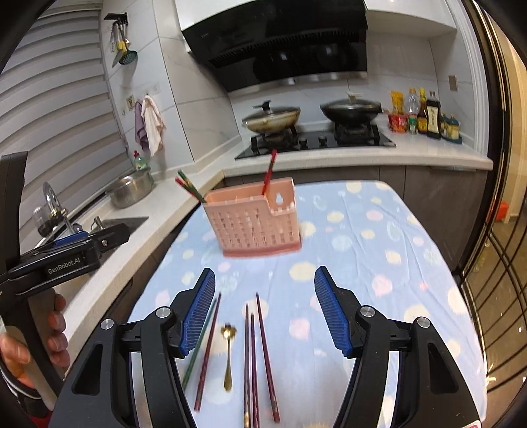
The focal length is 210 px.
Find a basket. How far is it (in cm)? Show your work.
Position in the image: (251, 225)
Edges: (212, 226), (296, 213)
Size in the image = √((296 - 212)² + (226 - 213)²) = 85 px
True size ≈ 18.1 cm
Depth = focal length × true size / size in the image = 210 × 18.1 / 85 = 44.7 cm
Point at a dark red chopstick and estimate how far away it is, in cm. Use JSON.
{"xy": [262, 332], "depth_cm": 29.9}
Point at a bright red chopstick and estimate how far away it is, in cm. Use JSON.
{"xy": [273, 153], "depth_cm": 39.7}
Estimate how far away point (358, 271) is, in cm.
35.3
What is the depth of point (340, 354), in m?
0.236
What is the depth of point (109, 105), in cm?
79.4
